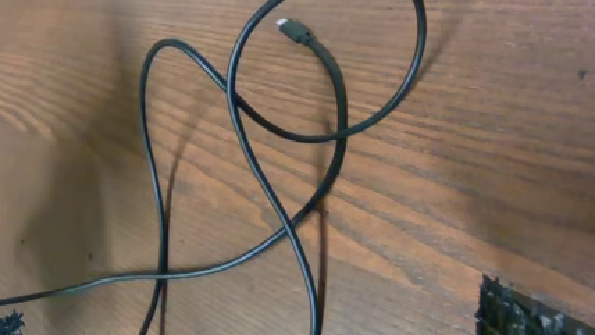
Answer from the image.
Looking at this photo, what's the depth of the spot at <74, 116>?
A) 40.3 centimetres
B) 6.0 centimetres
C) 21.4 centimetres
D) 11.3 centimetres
A
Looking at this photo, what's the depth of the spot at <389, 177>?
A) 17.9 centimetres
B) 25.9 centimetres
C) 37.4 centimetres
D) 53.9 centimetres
B
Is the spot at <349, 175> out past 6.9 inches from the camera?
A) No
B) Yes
B
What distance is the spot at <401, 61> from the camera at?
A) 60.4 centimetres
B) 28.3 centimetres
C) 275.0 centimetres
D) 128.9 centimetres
B
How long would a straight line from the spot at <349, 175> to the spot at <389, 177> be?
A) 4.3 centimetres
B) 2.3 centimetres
B
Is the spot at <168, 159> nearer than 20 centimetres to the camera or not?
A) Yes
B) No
B
